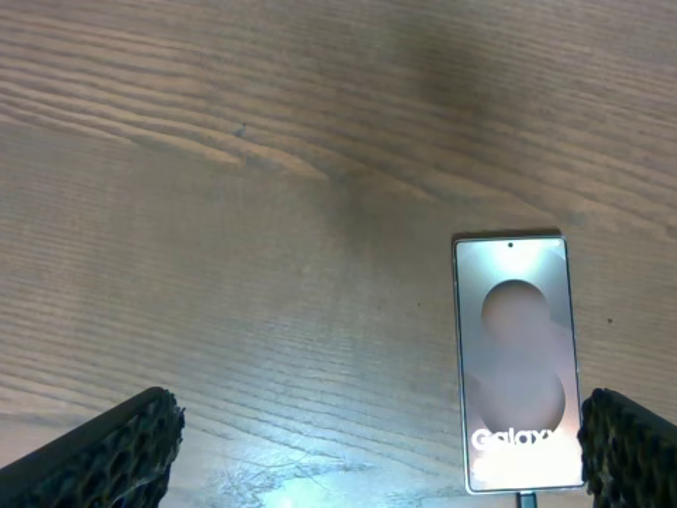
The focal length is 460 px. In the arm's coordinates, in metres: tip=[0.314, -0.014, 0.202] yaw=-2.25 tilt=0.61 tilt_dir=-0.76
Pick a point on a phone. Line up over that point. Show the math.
Phone: pixel (511, 267)
Where the gripper would land: (365, 354)
Gap right in the picture ≈ 0.096 m
Gap up in the picture ≈ 0.057 m
Picture right, in the arm's axes = (cos(yaw), sin(yaw)) = (cos(-2.25), sin(-2.25)) = (-0.628, -0.778)
Picture up, in the arm's axes = (-sin(yaw), cos(yaw)) = (0.778, -0.628)
Move = gap right × picture right + gap up × picture up = 0.096 × (-0.628, -0.778) + 0.057 × (0.778, -0.628) = (-0.016, -0.110) m
Target = tip + move = (0.314, -0.014) + (-0.016, -0.110) = (0.298, -0.124) m
Length of the move = √((-0.016)² + (-0.110)²) = 0.111 m
Lined up to begin with (within 0.02 m)? 0.111 ≥ 0.02, so no
